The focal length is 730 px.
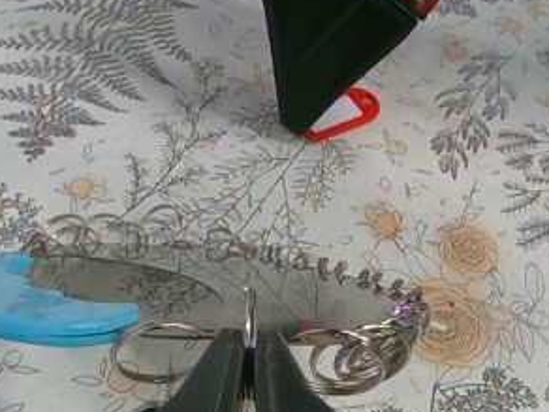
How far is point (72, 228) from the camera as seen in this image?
304mm

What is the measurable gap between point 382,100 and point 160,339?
17.7cm

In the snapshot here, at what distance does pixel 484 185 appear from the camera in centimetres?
34.7

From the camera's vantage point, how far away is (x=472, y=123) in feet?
1.227

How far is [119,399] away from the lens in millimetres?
258

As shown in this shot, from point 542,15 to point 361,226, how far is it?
0.209m

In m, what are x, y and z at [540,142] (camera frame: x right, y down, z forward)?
(0.134, -0.032, 0.371)

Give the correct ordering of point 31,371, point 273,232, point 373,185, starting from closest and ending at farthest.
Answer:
point 31,371 < point 273,232 < point 373,185

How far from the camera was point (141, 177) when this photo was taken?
326 millimetres

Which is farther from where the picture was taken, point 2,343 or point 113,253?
point 113,253

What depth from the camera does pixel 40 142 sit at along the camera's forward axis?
334 millimetres

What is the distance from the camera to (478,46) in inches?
16.38

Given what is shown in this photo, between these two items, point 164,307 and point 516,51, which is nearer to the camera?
point 164,307

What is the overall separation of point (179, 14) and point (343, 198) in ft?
0.493

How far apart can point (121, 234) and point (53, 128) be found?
0.230 ft

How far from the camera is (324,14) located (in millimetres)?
305

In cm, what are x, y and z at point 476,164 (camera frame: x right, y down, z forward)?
(9.7, -1.9, 35.5)
